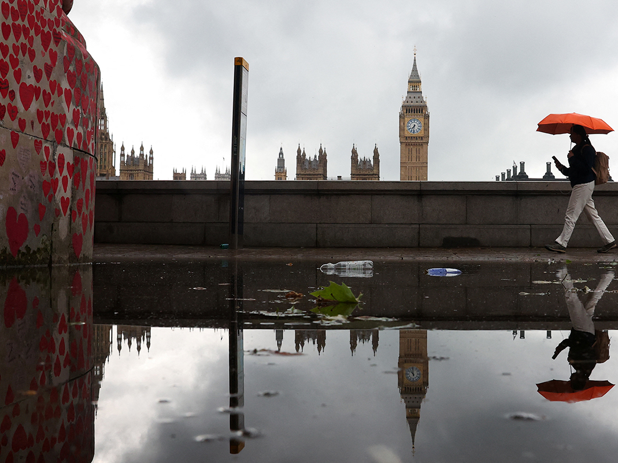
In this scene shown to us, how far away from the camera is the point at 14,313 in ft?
8.58

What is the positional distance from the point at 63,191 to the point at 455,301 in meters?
3.74

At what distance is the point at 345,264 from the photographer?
5.82 metres

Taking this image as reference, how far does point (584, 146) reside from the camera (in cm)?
901

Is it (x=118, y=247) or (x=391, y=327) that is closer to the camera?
(x=391, y=327)

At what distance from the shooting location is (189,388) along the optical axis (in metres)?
1.46

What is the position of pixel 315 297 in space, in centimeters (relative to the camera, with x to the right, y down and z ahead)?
(4, 40, 337)

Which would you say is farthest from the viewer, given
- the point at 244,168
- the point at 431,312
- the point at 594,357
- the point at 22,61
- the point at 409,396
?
the point at 244,168

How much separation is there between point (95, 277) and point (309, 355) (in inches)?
121

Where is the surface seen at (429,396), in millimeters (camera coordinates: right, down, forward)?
(293, 403, 1372)

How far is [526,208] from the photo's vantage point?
10.8 meters

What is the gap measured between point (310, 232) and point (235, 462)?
32.6ft

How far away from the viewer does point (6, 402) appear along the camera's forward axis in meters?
1.32

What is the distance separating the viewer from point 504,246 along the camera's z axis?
425 inches

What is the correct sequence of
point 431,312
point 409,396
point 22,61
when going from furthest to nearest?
point 22,61
point 431,312
point 409,396

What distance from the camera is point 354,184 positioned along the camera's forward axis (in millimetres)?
10795

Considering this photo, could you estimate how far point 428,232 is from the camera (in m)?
10.9

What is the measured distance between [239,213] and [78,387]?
318 inches

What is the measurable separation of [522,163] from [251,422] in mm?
78039

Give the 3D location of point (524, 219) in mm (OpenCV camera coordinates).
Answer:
(4171, -240, 10850)

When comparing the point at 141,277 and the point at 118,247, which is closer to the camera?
the point at 141,277

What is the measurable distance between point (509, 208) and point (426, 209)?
161cm
